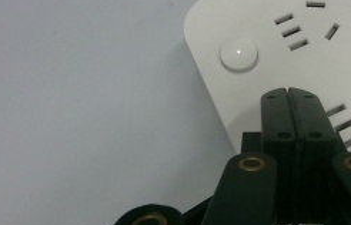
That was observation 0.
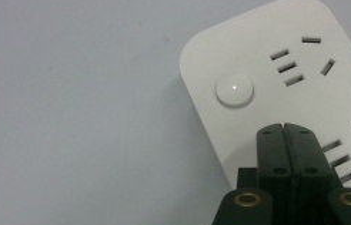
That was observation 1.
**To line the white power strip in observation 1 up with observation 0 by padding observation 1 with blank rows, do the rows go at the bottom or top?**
bottom

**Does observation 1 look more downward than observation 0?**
no

